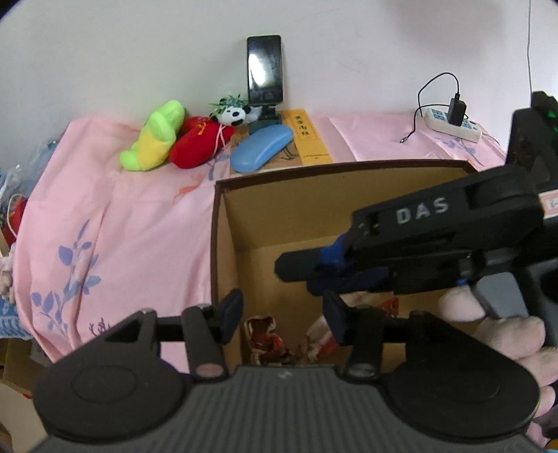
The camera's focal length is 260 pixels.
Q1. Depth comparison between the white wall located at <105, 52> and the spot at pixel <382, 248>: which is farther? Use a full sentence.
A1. Between the white wall located at <105, 52> and the spot at pixel <382, 248>, the greater distance from the camera belongs to the white wall located at <105, 52>.

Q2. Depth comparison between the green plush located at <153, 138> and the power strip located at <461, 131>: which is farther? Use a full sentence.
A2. Between the green plush located at <153, 138> and the power strip located at <461, 131>, the greater distance from the camera belongs to the power strip.

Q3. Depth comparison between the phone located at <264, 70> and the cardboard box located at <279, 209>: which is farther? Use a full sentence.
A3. Between the phone located at <264, 70> and the cardboard box located at <279, 209>, the greater distance from the camera belongs to the phone.

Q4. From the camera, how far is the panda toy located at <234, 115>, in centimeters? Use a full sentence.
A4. Along the camera's viewing axis, the panda toy located at <234, 115> is 47.9 cm out.

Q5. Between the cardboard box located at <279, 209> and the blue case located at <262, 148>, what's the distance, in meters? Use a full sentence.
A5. From the cardboard box located at <279, 209> to the blue case located at <262, 148> it is 0.182 m.

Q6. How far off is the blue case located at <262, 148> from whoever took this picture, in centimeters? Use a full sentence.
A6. From where the picture was taken, the blue case located at <262, 148> is about 41.8 cm away.

